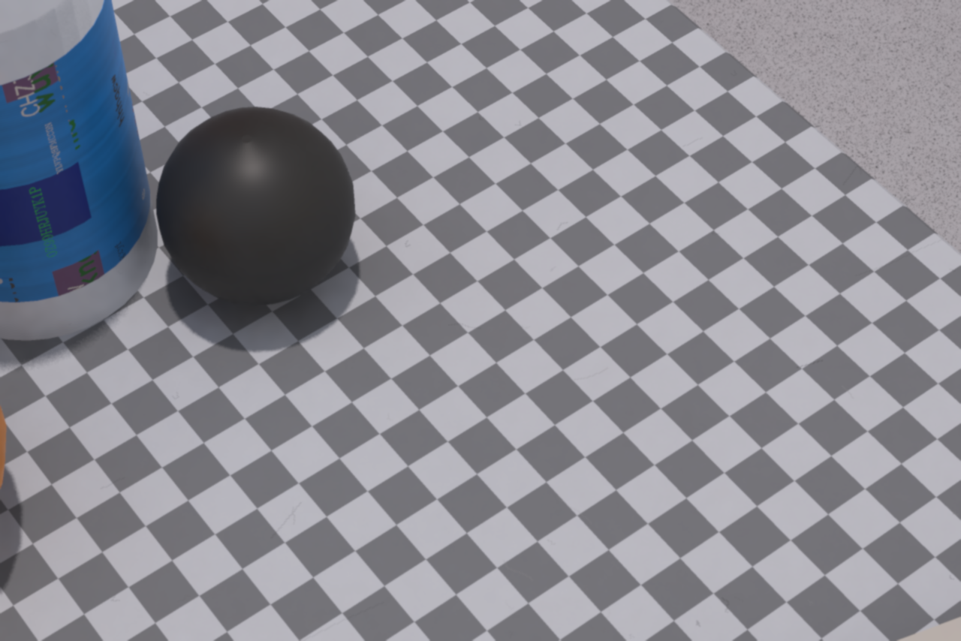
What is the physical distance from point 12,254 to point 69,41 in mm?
62

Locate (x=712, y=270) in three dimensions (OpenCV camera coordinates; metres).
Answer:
(0.057, -0.012, 0.531)

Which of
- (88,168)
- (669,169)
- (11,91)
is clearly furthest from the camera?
(669,169)

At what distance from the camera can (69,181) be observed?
1.585 ft

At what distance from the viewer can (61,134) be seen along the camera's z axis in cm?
47.2

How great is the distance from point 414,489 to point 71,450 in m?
0.08

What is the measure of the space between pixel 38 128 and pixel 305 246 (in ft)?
0.22

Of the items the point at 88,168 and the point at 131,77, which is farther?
the point at 131,77

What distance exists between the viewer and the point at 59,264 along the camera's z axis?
50.1 centimetres

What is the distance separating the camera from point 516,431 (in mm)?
502

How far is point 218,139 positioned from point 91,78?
3.8 cm

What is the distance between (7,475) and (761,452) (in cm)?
17.5

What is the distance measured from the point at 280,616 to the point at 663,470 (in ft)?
0.31

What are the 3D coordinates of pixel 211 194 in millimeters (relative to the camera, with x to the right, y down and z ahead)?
(-62, -29, 492)

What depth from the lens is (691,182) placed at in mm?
549

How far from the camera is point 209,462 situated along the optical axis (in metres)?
0.50

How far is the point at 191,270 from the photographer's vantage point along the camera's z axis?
503 millimetres

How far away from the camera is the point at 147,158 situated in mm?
556

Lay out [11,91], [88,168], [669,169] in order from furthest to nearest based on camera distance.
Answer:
[669,169], [88,168], [11,91]

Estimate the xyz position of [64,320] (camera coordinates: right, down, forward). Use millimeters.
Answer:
(-100, 0, 516)

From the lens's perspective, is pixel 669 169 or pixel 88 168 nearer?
pixel 88 168

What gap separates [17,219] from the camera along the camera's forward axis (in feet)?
1.59
